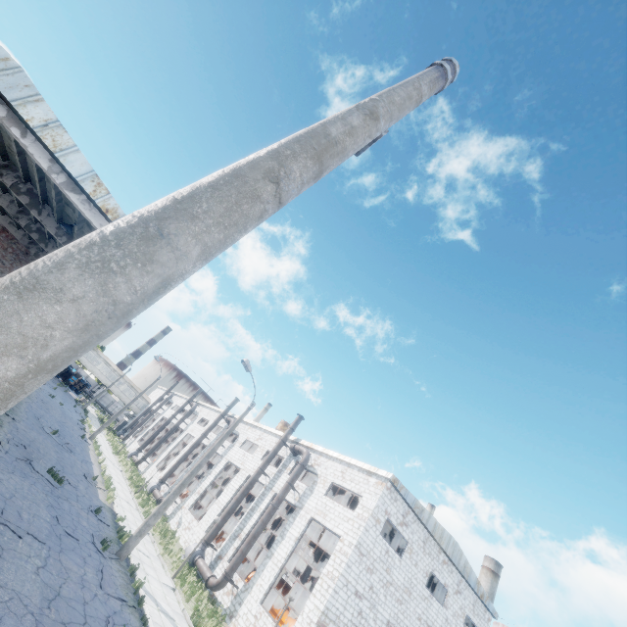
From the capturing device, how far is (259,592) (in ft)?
60.3

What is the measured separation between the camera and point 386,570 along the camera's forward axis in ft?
61.7

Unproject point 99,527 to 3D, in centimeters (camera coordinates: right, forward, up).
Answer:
(-1041, 1524, -1041)

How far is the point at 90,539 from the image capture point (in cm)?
1342

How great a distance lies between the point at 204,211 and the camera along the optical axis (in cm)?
148

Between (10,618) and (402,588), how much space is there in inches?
799

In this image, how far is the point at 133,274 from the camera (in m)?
1.27

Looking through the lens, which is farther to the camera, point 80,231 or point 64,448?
point 64,448

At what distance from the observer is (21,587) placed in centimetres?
802

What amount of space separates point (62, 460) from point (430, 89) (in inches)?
1027

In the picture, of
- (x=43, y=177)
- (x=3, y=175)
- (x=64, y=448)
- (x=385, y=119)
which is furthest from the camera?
(x=64, y=448)

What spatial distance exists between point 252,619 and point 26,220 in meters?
26.8

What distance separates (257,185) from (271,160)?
0.22 metres

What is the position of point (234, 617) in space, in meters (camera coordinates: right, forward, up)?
(-4.52, 17.98, -17.45)

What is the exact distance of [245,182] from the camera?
1641 millimetres

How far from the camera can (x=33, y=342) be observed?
1.06m

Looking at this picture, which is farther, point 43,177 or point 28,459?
point 28,459

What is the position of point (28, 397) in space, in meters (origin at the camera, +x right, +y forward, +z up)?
(-24.75, 27.27, -7.29)

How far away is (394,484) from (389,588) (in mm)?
5911

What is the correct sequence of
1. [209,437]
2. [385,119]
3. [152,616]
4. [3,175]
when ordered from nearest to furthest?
[385,119], [152,616], [3,175], [209,437]

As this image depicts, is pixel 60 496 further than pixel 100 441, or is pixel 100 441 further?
pixel 100 441

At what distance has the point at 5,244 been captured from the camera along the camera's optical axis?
24.3m

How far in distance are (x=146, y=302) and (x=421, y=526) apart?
25.9 meters
